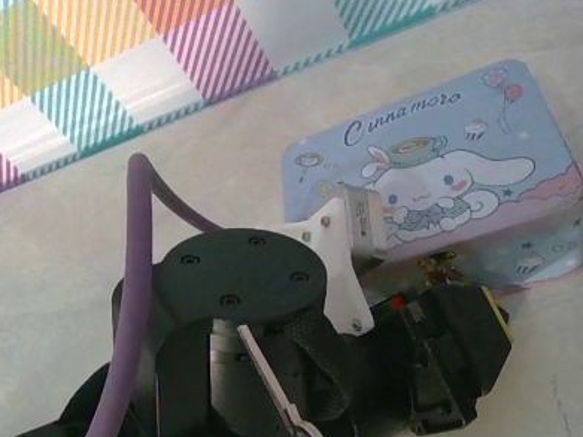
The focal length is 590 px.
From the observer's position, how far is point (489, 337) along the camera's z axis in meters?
0.291

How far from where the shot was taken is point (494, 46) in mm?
512

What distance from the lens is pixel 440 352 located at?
0.854ft

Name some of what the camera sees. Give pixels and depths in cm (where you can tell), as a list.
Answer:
- padlock [446, 266]: 33.3 cm
- key [285, 400]
- tin [437, 175]: 35.3 cm

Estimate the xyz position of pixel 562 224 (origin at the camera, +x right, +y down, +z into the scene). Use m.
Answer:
(0.149, 0.003, 0.316)

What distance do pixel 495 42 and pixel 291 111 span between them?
0.639ft

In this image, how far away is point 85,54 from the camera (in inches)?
24.87

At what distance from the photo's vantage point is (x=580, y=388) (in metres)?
0.314

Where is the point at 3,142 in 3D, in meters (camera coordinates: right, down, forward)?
(-0.340, -0.089, 0.714)

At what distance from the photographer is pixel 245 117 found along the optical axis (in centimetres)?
60.7

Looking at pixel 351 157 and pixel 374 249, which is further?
pixel 351 157

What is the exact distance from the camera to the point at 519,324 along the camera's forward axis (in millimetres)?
352

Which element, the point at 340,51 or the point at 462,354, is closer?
the point at 462,354

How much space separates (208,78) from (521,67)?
0.369m

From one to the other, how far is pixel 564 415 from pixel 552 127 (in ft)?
0.536

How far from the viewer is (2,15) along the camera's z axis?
60.0 cm

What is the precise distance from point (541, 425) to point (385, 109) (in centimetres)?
22.3

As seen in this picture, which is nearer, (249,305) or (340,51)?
(249,305)
